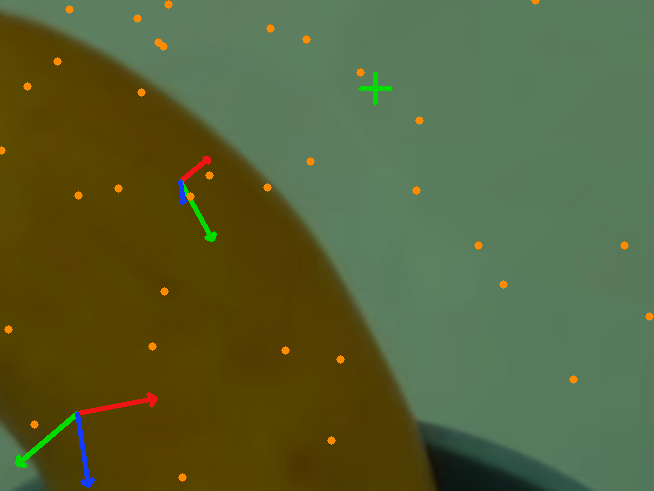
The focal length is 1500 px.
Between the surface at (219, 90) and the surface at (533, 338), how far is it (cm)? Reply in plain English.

The direct distance between the surface at (533, 338) and the surface at (219, 90) works out to 9.5 cm.

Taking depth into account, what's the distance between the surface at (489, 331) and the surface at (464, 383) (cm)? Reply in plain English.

Going straight from the surface at (489, 331) to the surface at (464, 383) covers 1.1 cm.

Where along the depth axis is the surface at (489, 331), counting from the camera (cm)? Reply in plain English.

Seen from the camera, the surface at (489, 331) lies at a depth of 28.4 cm.

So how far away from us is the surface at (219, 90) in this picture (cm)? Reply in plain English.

The distance between the camera and the surface at (219, 90) comes out to 33.1 cm.

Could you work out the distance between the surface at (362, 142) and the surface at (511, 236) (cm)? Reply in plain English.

Going straight from the surface at (362, 142) to the surface at (511, 236) covers 4.1 cm.

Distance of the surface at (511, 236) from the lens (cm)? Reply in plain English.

From the viewpoint of this photo, the surface at (511, 236) is 29.3 cm away.

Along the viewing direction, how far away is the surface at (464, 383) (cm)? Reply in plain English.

The distance from the camera to the surface at (464, 383) is 28.0 cm.

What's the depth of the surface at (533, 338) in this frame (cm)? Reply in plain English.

The camera is separated from the surface at (533, 338) by 28.1 cm.

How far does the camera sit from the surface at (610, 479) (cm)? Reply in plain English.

Seen from the camera, the surface at (610, 479) lies at a depth of 26.4 cm.

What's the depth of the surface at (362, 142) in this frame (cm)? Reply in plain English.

Along the camera's viewing axis, the surface at (362, 142) is 31.4 cm out.

